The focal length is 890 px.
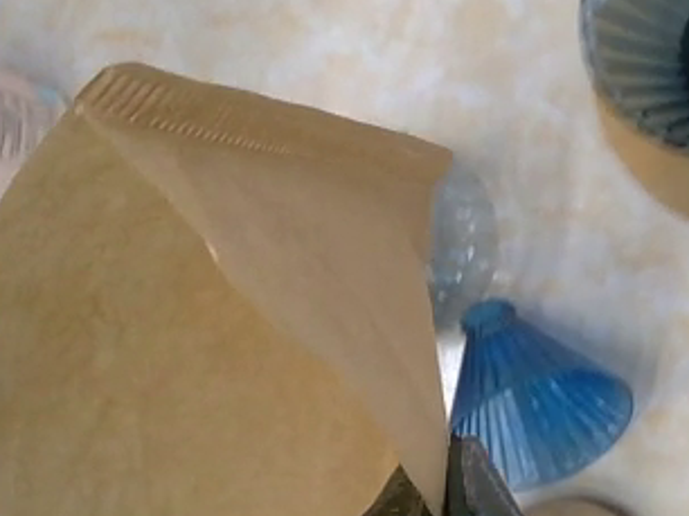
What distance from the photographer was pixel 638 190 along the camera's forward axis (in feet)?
1.44

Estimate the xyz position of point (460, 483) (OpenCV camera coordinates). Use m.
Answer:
(0.015, 0.030, 0.114)

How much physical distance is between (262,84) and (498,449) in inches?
11.42

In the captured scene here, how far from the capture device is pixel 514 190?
479 mm

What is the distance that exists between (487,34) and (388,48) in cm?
6.5

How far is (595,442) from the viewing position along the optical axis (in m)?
0.43

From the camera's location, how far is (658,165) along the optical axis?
0.29 meters

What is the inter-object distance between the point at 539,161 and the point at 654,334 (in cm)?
11.3

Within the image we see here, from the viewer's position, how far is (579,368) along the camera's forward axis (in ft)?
1.25

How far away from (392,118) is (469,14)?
73mm

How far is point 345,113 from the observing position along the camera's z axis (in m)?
0.55

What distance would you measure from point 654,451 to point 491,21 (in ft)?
0.83

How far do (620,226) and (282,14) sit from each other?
0.881 feet

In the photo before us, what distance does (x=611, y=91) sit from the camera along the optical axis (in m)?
0.26

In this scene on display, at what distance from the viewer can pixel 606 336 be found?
17.19 inches

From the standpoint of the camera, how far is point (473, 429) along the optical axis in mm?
407

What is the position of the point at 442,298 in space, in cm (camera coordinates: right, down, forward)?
(5.1, 2.1, 45.6)

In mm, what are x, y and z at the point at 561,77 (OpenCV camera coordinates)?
(117, -96, 471)
